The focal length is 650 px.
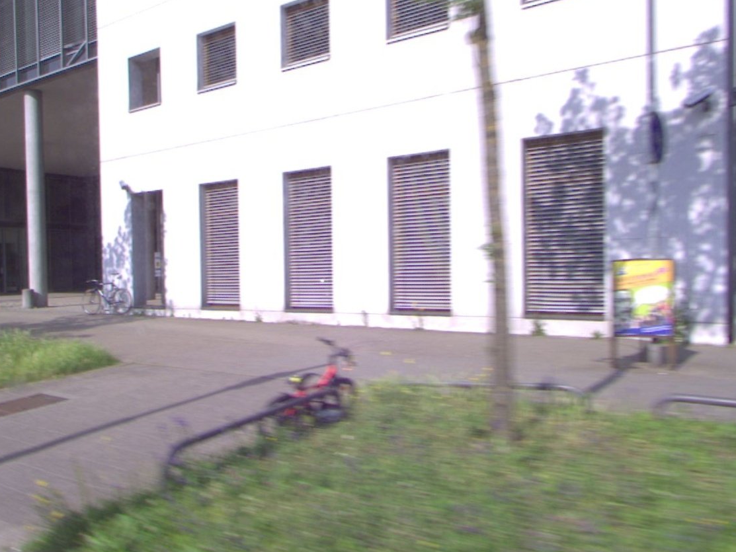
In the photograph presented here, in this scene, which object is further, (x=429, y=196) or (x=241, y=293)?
(x=241, y=293)

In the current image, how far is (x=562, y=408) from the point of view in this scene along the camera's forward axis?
520 centimetres

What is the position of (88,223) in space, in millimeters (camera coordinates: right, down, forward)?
(-17653, -3210, 40358)

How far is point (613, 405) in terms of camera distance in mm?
6071

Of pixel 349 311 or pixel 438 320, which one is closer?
pixel 438 320

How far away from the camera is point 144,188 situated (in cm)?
1688

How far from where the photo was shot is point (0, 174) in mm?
35996

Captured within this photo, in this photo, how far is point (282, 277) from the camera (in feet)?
46.6

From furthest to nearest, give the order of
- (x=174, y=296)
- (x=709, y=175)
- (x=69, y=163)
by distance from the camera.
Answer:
1. (x=69, y=163)
2. (x=174, y=296)
3. (x=709, y=175)

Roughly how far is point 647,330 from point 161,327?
990 centimetres

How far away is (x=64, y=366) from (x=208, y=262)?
7642 mm

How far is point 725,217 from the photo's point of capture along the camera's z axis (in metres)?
9.48

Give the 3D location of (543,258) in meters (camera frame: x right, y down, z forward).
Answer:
(3.04, -0.29, 11.46)

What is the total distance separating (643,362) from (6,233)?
3683 cm

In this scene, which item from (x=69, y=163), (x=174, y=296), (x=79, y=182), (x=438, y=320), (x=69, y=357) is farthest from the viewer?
(x=79, y=182)

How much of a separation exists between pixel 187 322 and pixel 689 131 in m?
10.5

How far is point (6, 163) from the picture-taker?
36084mm

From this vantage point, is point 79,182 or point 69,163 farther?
point 79,182

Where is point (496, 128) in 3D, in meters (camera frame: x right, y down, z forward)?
(0.90, -1.00, 4.63)

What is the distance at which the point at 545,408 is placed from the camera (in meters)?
5.52

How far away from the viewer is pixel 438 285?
12.3 m

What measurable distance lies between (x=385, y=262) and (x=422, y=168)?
1943 mm

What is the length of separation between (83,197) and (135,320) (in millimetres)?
28208
